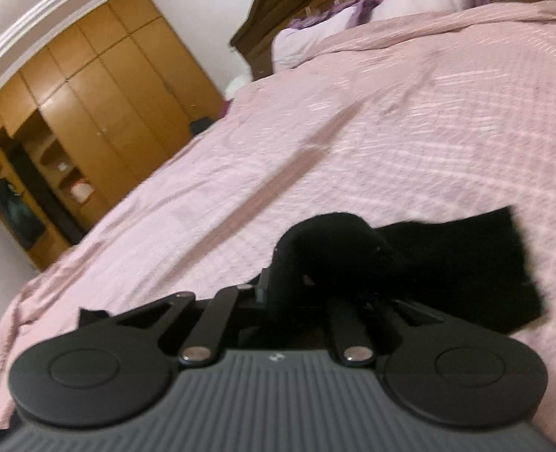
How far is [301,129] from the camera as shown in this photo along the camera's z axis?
1.464 ft

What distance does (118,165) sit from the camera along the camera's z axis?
2343mm

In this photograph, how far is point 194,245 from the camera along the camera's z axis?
298 mm

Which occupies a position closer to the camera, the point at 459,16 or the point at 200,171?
the point at 459,16

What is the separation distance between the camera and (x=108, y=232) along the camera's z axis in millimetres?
845

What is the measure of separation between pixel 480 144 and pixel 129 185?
9.217 feet

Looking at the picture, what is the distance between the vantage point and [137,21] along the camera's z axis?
203.7 cm

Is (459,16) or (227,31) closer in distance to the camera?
(459,16)

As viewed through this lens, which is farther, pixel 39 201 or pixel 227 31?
pixel 39 201

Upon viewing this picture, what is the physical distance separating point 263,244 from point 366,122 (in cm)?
20.3

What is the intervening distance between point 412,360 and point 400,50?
64.6 centimetres

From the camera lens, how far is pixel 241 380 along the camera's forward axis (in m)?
0.050

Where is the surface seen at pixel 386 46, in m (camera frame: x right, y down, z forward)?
(0.275, -0.446, 0.549)

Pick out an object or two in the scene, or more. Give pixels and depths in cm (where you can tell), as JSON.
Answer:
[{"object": "pillows", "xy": [311, 42]}, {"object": "wardrobe", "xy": [99, 120], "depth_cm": 214.9}, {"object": "sleeve", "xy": [459, 261]}]

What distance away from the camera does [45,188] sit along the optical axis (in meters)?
2.393

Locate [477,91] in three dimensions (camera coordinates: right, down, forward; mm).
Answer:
(209, -136, 207)

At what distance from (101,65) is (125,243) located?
101.36 inches

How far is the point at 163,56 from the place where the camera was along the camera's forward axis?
228.0cm
